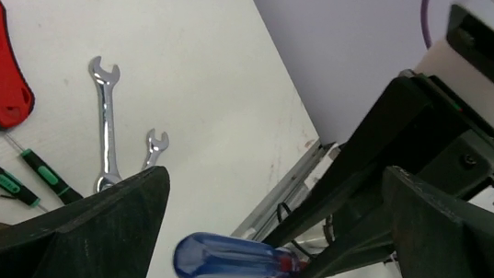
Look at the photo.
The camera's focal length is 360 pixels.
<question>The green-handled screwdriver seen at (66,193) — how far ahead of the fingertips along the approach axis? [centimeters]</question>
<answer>Approximately 8.8 centimeters.</answer>
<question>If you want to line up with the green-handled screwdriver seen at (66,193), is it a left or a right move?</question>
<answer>My answer: left.</answer>
